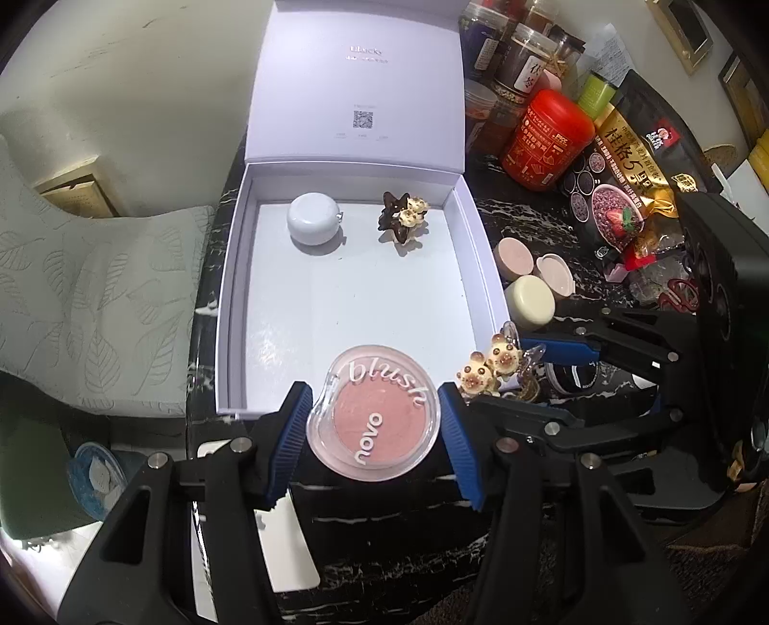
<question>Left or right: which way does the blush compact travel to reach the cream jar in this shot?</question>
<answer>Right</answer>
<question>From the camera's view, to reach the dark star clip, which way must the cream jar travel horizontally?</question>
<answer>Left</answer>
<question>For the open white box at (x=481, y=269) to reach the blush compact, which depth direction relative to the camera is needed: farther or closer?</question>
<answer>Closer</answer>
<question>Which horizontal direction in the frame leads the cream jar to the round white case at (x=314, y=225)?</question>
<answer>Left</answer>
